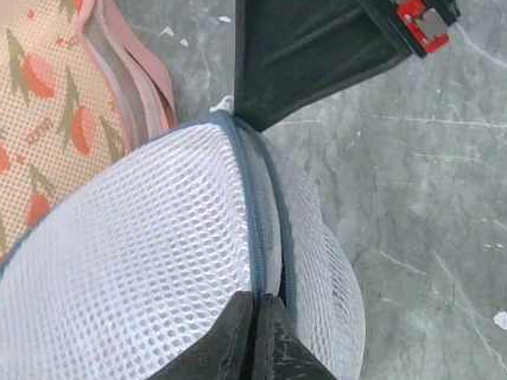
the laundry bag near x=19, y=84 L/R:
left
tool tip to the laundry bag near x=19, y=84 along axis:
20 centimetres
